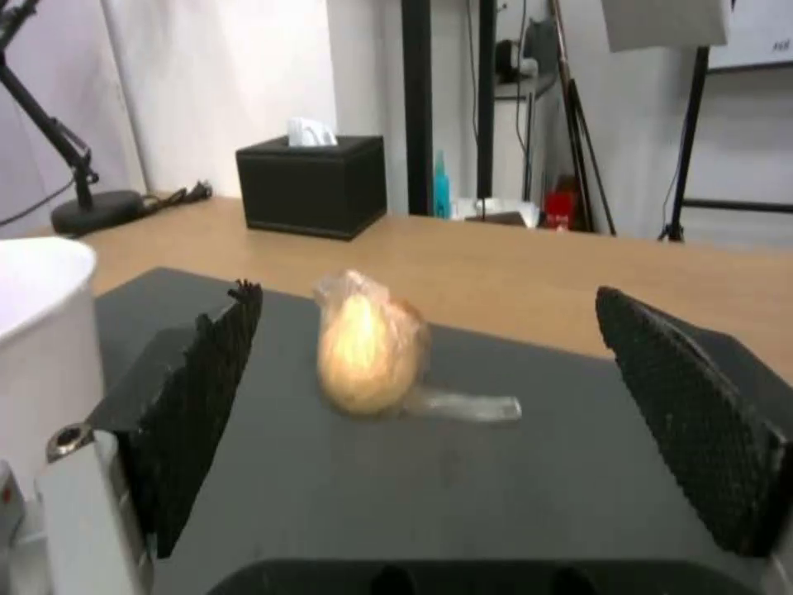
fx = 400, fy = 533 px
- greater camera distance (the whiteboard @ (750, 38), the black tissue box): whiteboard
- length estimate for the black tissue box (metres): 0.22
